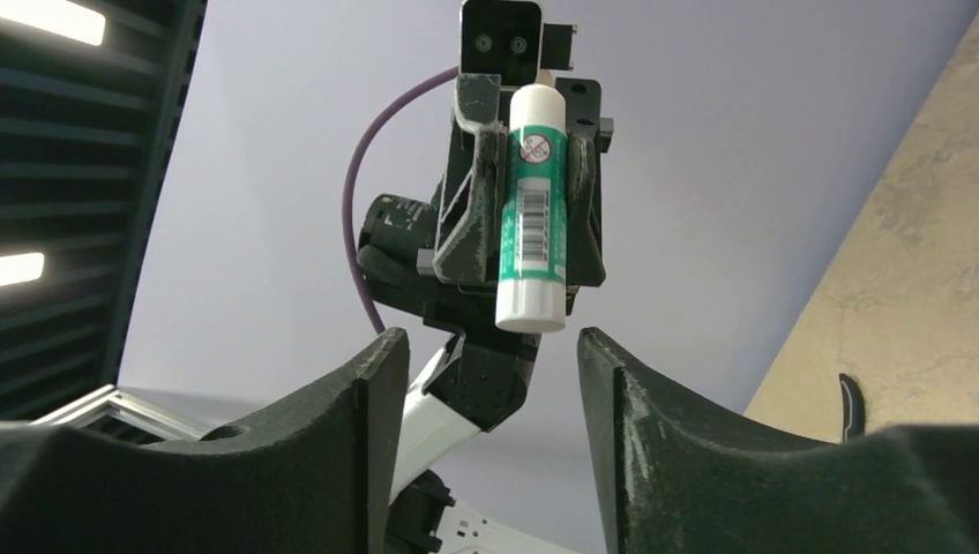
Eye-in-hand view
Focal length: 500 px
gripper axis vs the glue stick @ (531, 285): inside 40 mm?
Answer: Yes
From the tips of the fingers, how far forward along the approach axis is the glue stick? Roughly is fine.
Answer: 11 mm more.
